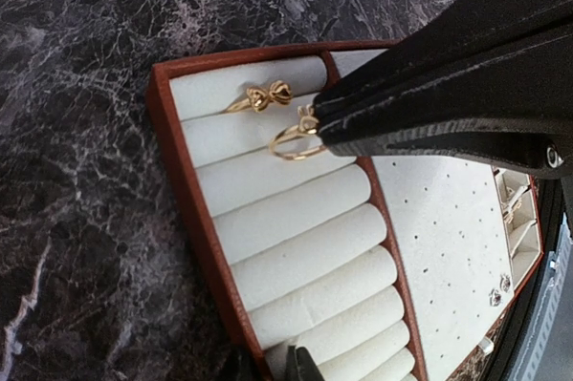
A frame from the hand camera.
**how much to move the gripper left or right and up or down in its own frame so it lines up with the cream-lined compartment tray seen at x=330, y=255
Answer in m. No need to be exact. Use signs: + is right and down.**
0.02, -0.03

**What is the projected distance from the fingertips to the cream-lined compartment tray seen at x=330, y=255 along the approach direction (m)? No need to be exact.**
0.02

